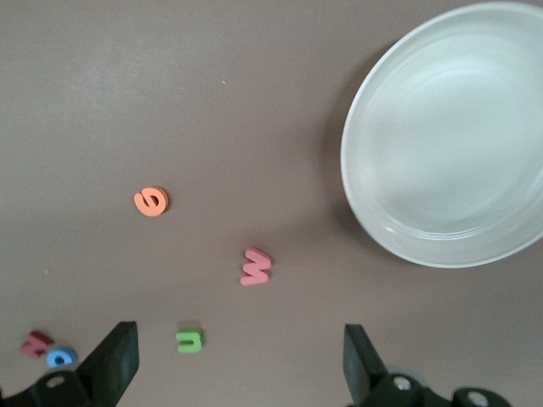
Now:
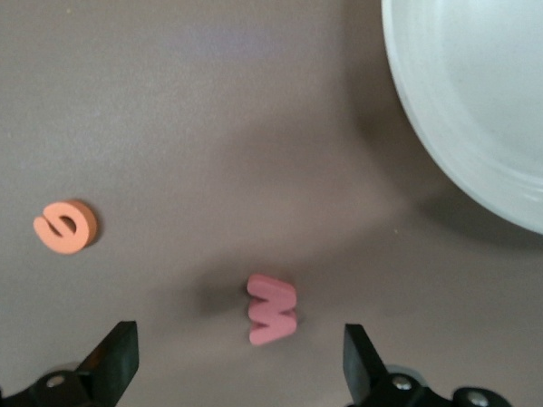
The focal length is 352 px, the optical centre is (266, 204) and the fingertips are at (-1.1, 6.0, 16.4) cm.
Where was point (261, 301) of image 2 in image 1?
[251, 262]
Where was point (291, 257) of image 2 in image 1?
[272, 241]
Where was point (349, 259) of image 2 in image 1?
[303, 247]
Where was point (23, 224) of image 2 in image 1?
[128, 195]
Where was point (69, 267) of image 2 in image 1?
[151, 225]
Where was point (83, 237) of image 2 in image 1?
[161, 208]
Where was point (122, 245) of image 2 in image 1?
[181, 215]
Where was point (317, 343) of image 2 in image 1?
[279, 289]
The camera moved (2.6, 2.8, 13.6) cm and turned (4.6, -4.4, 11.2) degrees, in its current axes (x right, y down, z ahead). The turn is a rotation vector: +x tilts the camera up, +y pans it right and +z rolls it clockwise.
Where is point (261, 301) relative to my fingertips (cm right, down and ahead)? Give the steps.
In image 1: (251, 262)
Lens distortion: small
Corrected for the turn = (251, 262) rotated by (-4.6, 4.4, -11.2) degrees = (292, 291)
Disparity in x = 292 - 261 = 31 px
Pixels from centre = 292 - 266 = 26 px
Depth = (focal length × move right - pixels from centre × move ahead) / disparity = (352 × 2.6 - 26 × 13.6) / 31 = (915.2 - 353.6) / 31 = 561.6 / 31 = 18.1 cm
Right of the camera = (x - centre x) × depth / focal length = (261 - 266) × 18.1 / 352 = -0.3 cm
Down from the camera = (y - centre y) × depth / focal length = (301 - 204) × 18.1 / 352 = 5.0 cm
From the fingertips = (right, down, depth) - fingertips = (-0.3, 5.0, 18.1) - (-1.1, 6.0, 16.4) = (0.8, -1.0, 1.7) cm
Between the fingers? no
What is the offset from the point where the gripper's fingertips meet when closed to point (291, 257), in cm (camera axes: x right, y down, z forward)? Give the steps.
In image 1: (272, 241)
Lens distortion: small
Corrected for the turn = (272, 241) rotated by (-4.6, 4.4, -11.2) degrees = (309, 265)
Disparity in x = 309 - 291 = 18 px
Pixels from centre = 309 - 266 = 43 px
Depth = (focal length × move right - pixels from centre × move ahead) / disparity = (352 × 2.6 - 43 × 13.6) / 18 = (915.2 - 584.8) / 18 = 330.4 / 18 = 18.4 cm
Right of the camera = (x - centre x) × depth / focal length = (291 - 266) × 18.4 / 352 = 1.3 cm
Down from the camera = (y - centre y) × depth / focal length = (257 - 204) × 18.4 / 352 = 2.8 cm
From the fingertips = (right, down, depth) - fingertips = (1.3, 2.8, 18.4) - (-1.1, 6.0, 16.4) = (2.4, -3.2, 2.0) cm
Between the fingers? no
